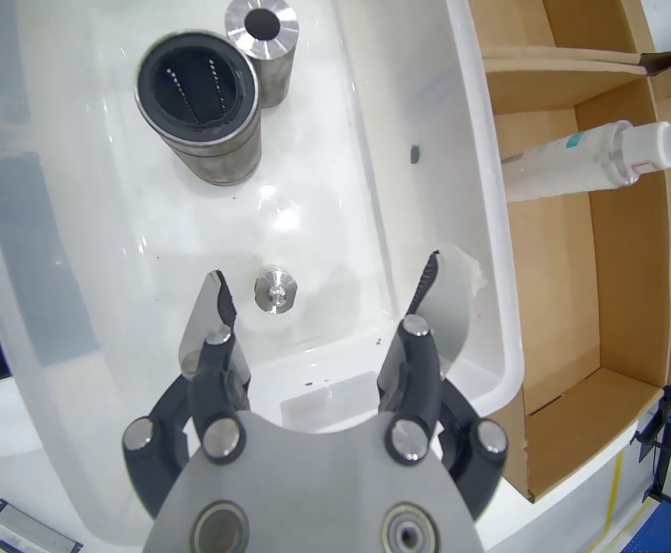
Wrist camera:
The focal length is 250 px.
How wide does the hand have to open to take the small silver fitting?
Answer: My estimate is 2.9 centimeters.
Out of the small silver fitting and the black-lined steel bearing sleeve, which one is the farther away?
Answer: Probably the small silver fitting.
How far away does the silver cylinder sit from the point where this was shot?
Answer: 12.5 centimeters.
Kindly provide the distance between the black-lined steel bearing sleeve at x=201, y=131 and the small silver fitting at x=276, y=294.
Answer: Roughly 11.0 centimeters.
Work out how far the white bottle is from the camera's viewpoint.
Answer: It's about 14.2 centimeters away.
